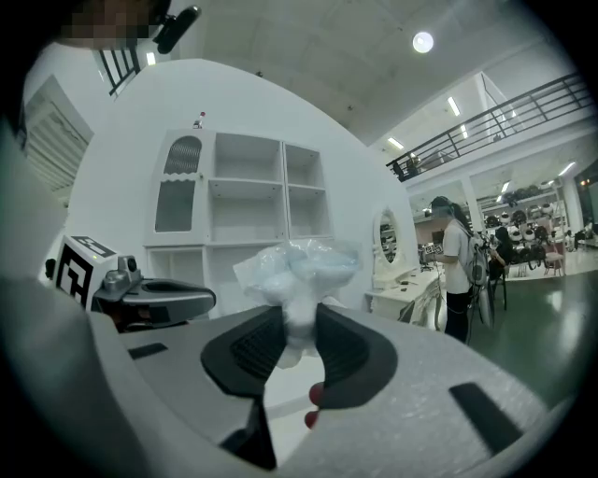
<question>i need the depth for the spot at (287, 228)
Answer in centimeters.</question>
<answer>72.7 cm or so.</answer>
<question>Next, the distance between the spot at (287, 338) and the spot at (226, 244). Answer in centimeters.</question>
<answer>Around 58.4 cm, point to point.</answer>
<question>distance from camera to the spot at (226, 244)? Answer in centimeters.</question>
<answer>Maybe 58.7 cm.</answer>
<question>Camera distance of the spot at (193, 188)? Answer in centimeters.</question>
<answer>It's about 54.4 cm away.</answer>
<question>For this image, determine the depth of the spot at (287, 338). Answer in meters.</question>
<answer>It's about 0.099 m away.</answer>
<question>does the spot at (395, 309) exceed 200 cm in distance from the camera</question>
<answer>No.</answer>
